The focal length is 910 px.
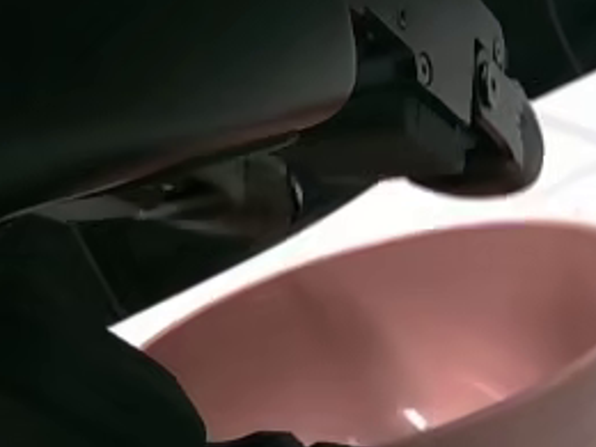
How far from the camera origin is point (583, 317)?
23.0cm

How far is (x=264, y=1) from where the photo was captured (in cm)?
8.2

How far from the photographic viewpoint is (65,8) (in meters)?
0.070

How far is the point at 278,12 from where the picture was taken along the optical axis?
0.275ft

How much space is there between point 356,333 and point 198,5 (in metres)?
0.200

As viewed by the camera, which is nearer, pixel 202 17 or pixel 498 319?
pixel 202 17

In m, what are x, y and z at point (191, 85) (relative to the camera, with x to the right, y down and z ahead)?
(-0.009, -0.011, 0.078)

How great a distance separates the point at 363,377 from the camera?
10.55 inches

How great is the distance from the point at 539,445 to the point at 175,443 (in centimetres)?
7.5

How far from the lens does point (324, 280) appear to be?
0.269 meters

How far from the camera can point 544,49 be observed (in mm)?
847

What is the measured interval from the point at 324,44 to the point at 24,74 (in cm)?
3.1

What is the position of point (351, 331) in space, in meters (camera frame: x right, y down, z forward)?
(0.016, 0.032, 0.269)

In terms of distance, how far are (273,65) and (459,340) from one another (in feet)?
0.631

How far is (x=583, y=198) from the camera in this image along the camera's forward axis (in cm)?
42.4

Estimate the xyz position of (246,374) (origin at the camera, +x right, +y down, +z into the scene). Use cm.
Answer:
(-1.4, 4.3, 25.5)

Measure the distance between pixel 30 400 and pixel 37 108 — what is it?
0.035 metres

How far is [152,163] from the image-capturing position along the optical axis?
0.078 metres
